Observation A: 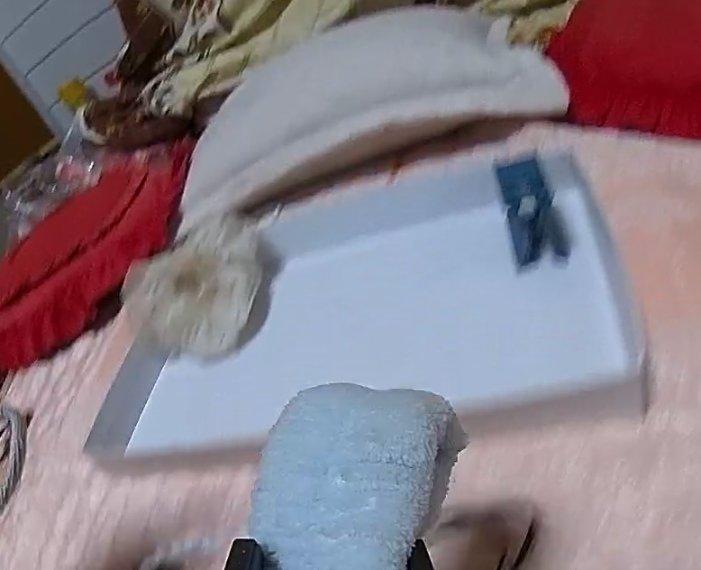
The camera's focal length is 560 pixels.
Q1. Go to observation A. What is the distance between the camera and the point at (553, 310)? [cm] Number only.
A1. 29.3

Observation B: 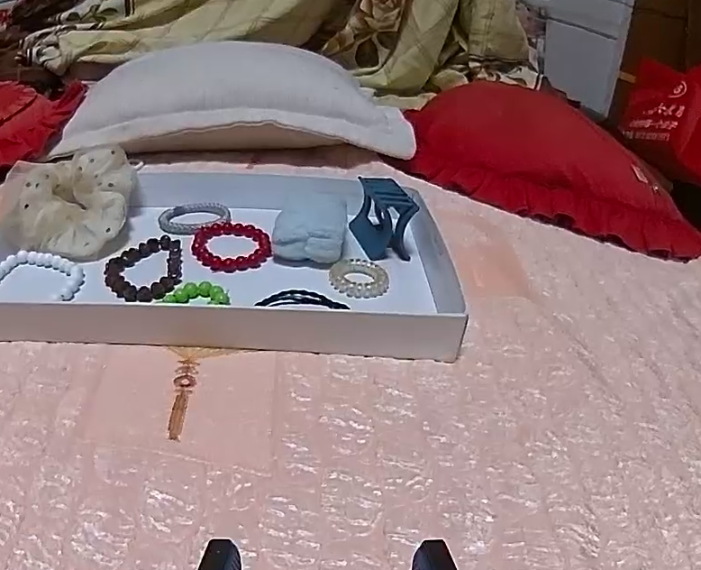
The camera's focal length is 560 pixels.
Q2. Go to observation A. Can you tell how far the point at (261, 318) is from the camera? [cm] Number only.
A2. 40.2

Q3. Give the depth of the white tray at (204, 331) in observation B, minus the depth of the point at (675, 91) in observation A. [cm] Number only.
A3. -7.1

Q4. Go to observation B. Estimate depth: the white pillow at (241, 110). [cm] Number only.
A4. 56.6

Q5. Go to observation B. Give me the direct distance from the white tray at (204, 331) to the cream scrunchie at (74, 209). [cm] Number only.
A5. 18.8

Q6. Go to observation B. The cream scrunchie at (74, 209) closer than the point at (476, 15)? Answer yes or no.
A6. Yes.

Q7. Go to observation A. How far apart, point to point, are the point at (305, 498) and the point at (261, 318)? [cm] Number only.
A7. 29.6

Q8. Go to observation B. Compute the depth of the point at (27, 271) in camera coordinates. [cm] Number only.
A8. 37.3

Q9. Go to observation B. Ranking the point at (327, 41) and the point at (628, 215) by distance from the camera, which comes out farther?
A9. point at (327, 41)

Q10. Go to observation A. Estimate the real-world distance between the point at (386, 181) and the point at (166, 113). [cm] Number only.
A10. 64.7

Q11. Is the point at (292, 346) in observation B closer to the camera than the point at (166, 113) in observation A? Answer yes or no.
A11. Yes.

